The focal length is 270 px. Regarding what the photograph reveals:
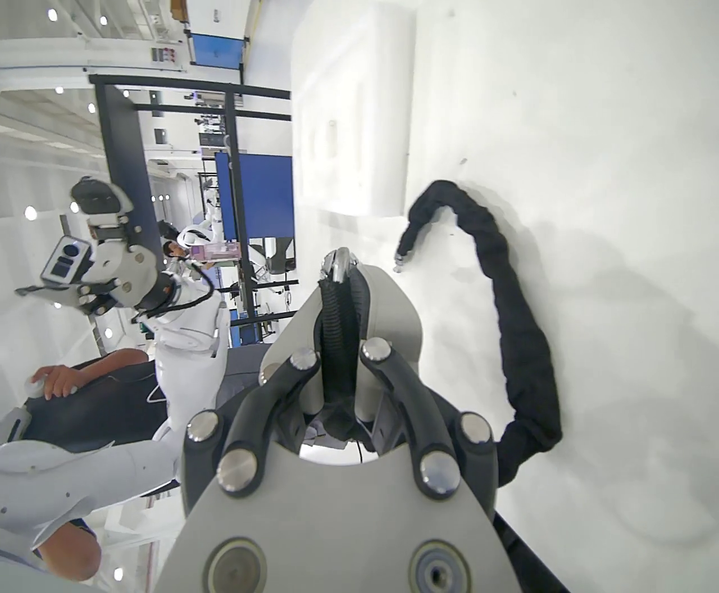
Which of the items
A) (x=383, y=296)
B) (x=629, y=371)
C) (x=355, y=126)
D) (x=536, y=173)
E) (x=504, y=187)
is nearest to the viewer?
(x=383, y=296)

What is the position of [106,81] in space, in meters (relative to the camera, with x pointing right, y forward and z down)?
(-0.623, 0.650, -0.520)

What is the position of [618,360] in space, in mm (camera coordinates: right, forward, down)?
(153, 140, 44)

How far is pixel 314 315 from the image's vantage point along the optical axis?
0.342 ft

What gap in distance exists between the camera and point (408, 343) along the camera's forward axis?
0.096 metres

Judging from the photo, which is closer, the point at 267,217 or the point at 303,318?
the point at 303,318

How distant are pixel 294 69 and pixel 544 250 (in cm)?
73.3

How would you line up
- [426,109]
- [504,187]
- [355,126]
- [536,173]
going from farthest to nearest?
[355,126]
[426,109]
[504,187]
[536,173]

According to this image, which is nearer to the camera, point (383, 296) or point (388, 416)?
point (388, 416)

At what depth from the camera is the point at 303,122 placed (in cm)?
49.5

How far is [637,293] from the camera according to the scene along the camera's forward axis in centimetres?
13.0

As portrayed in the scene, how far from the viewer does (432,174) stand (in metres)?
0.260

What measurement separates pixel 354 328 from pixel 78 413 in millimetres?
959

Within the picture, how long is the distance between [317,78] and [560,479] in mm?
535

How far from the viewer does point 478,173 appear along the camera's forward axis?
0.695 ft

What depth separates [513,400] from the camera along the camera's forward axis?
187mm

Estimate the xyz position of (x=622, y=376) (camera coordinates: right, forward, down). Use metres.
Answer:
(0.155, 0.138, 0.053)

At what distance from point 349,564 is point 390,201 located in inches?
11.44

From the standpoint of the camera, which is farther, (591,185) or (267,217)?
(267,217)

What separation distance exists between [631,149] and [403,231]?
8.15 inches

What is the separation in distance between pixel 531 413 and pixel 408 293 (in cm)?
17.3

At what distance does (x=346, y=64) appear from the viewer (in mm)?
313

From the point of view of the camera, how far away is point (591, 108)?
13.7 centimetres
